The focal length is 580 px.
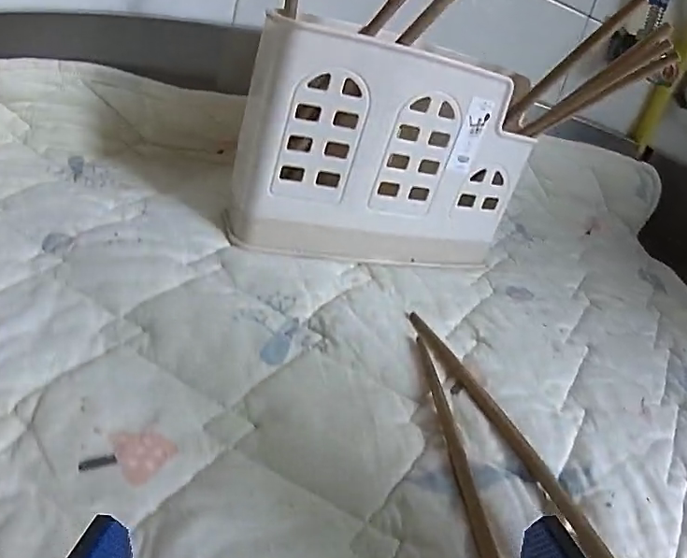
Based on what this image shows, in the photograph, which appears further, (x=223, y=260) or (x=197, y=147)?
(x=197, y=147)

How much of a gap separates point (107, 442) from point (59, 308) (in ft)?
0.296

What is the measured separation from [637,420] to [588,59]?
0.401 meters

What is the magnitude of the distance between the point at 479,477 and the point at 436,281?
0.169 metres

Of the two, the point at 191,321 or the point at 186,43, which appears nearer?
the point at 191,321

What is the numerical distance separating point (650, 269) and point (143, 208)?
19.80 inches

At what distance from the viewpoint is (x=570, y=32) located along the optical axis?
51.8 centimetres

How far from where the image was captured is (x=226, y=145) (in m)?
0.462

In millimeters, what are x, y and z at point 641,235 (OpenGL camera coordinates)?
(371, 66, -653)

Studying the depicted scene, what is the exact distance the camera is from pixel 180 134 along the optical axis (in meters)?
0.445

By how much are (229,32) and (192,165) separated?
11.5 centimetres

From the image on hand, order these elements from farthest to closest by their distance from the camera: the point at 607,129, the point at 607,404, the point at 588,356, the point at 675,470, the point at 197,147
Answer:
the point at 607,129, the point at 197,147, the point at 588,356, the point at 607,404, the point at 675,470

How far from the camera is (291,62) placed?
0.300 m

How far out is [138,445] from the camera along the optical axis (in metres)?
0.202

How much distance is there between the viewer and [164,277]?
0.302 metres

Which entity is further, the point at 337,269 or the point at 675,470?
the point at 337,269

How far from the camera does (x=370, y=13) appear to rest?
473 millimetres

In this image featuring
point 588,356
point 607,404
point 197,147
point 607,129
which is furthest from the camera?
point 607,129

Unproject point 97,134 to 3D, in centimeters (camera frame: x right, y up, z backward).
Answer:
(-19.4, 12.2, -42.5)

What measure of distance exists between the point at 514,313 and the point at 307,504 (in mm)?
225

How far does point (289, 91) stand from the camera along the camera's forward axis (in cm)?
31.0

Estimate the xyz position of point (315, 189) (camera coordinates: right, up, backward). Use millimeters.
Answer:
(-17, 55, -347)

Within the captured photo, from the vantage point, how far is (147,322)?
26.6cm
